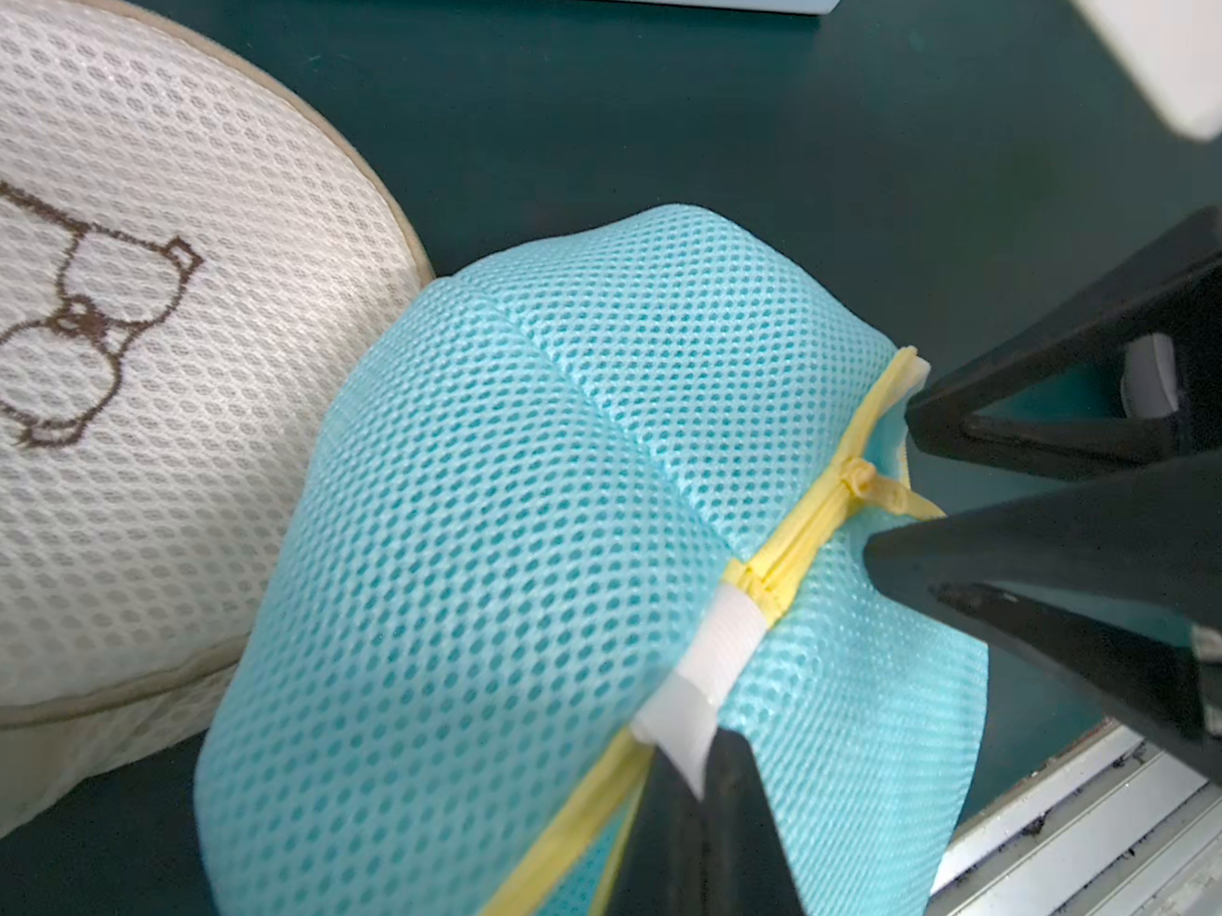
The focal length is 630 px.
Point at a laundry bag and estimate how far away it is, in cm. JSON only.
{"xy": [613, 458], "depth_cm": 11.3}
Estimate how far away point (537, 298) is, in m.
0.126
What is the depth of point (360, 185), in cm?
18.8
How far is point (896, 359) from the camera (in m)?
0.159
